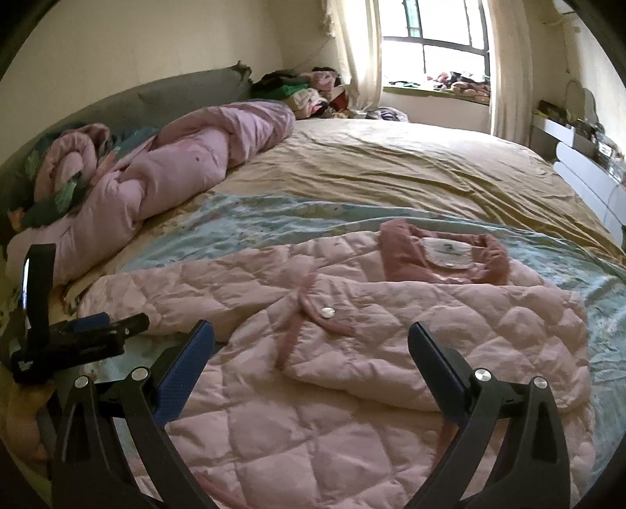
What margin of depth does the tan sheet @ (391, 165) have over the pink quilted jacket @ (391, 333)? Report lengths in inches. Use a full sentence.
The difference in camera distance, the tan sheet @ (391, 165) minus the pink quilted jacket @ (391, 333), is 19.5 inches.
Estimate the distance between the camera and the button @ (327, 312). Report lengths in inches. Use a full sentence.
From where the picture was taken, the button @ (327, 312) is about 11.0 inches away.
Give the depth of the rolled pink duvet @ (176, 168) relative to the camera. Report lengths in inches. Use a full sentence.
The range from the camera to the rolled pink duvet @ (176, 168) is 25.3 inches.
